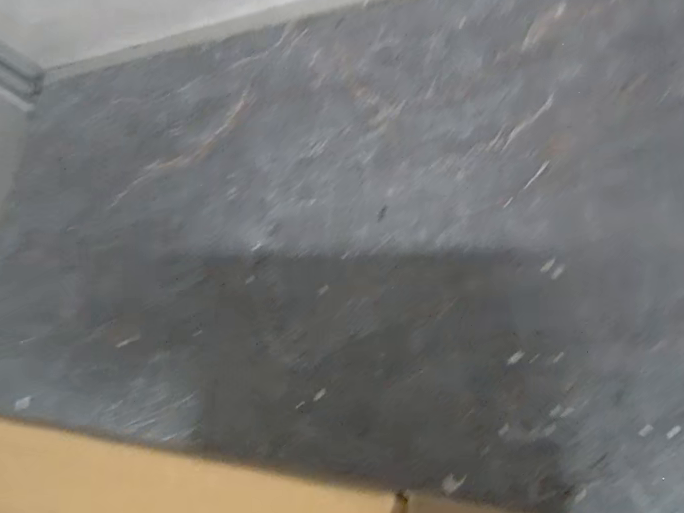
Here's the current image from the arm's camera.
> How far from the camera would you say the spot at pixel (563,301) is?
From the lens, the spot at pixel (563,301) is about 36.7 cm away.
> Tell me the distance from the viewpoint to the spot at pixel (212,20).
Relative to the camera, the spot at pixel (212,20) sits at a depth of 66.7 cm.
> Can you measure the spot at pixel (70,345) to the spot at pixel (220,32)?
Taking depth into account, the spot at pixel (70,345) and the spot at pixel (220,32) are 29.1 cm apart.
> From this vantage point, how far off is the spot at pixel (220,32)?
By my estimate, the spot at pixel (220,32) is 64.7 cm from the camera.
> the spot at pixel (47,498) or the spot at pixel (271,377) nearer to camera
Out of the spot at pixel (47,498) and the spot at pixel (271,377), closest to the camera is the spot at pixel (47,498).
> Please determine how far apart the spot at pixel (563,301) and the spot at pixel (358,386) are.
The spot at pixel (563,301) and the spot at pixel (358,386) sit about 14.1 cm from each other.
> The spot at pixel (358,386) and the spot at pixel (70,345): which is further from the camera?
Measured from the camera, the farther of the spot at pixel (358,386) and the spot at pixel (70,345) is the spot at pixel (70,345).
